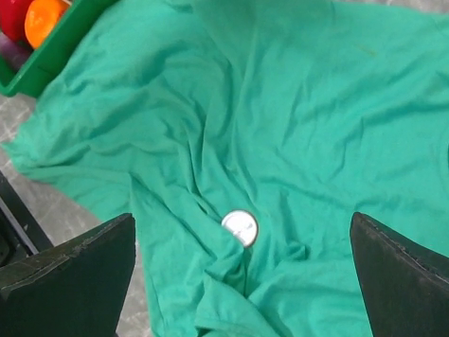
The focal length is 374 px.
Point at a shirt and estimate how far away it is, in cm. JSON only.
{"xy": [324, 93], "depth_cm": 40.7}
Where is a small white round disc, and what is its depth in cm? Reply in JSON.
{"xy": [240, 227], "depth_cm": 41.4}
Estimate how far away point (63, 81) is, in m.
0.540
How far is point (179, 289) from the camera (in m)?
0.427
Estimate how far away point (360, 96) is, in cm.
39.4
